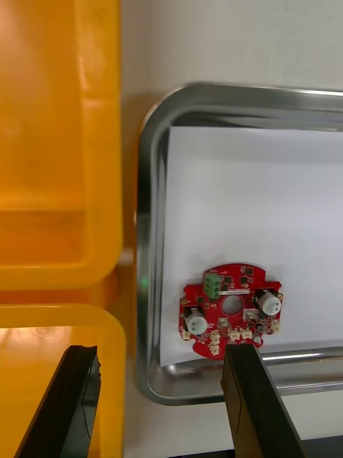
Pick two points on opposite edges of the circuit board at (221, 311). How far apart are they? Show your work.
Real size ~ 8.1 cm
Opposite edges: (180, 311), (280, 311)
Size in the image = 280 - 180 = 100 px
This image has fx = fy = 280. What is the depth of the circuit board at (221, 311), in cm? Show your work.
Depth = focal length * real size / size in the image = 280 * 8.1 / 100 = 22.7 cm
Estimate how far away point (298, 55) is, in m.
0.18
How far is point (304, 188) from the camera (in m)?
0.21
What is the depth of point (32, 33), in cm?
15.7
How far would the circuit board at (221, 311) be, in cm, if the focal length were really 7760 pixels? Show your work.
Depth = focal length * real size / size in the image = 7760 * 8.1 / 100 = 628.6 cm
